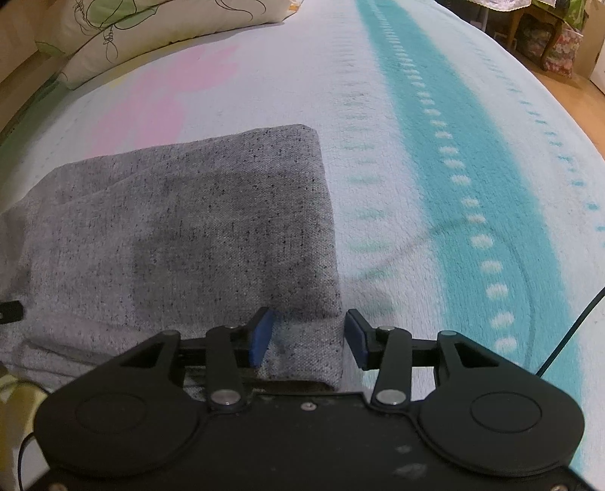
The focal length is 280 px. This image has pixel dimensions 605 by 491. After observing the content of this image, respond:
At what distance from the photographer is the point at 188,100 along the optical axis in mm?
273

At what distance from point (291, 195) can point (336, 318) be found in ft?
0.227

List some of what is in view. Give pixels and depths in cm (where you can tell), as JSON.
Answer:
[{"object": "folded pants", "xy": [181, 234], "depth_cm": 15.2}, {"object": "pillow", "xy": [151, 27]}, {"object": "black cable", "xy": [572, 329]}, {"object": "bed cover", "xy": [397, 125], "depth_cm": 21.2}]

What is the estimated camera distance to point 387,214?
0.545ft

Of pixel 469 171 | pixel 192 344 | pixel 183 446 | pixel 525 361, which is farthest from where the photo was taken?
pixel 469 171

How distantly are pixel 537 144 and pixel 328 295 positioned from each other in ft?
0.822

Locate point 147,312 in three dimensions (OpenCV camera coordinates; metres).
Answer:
(-0.096, 0.036, 0.141)

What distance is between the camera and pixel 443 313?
137 millimetres

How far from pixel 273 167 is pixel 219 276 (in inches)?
2.71

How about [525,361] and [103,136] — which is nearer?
[525,361]

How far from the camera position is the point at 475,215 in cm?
16.6

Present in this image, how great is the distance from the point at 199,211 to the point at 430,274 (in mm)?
137

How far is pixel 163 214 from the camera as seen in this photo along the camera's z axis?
0.159 meters

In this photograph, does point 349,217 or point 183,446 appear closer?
point 183,446

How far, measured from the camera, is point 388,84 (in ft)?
0.811

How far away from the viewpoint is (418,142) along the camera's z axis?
0.656 ft

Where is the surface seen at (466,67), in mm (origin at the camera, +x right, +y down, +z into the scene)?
(201, -238, 266)

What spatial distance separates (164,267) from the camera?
0.148 m
